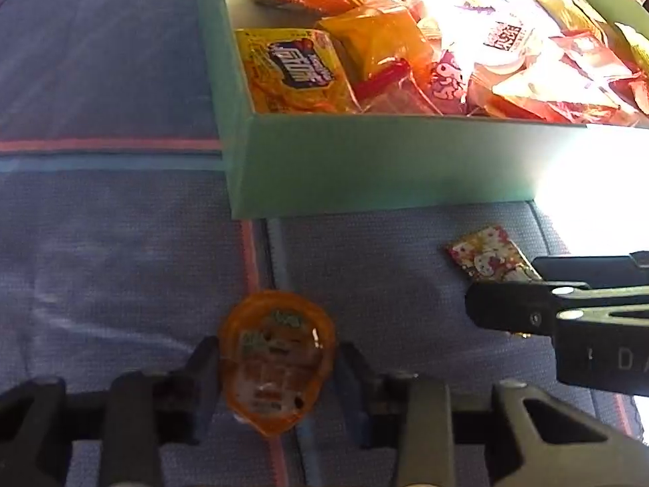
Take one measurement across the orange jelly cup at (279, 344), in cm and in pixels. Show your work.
True span ≈ 4.2 cm
Opposite edges: (237, 418), (305, 299)
Apparent span = √((305 − 237)² + (418 − 299)²) = 137 px
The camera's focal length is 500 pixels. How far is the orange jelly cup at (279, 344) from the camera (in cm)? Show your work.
Depth = focal length × true span / apparent span = 500 × 4.2 / 137 = 15.3 cm
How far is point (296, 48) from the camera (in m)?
0.231
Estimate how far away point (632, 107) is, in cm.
27.5
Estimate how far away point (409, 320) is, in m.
0.191
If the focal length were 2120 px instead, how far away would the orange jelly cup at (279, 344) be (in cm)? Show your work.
Depth = focal length × true span / apparent span = 2120 × 4.2 / 137 = 65.0 cm
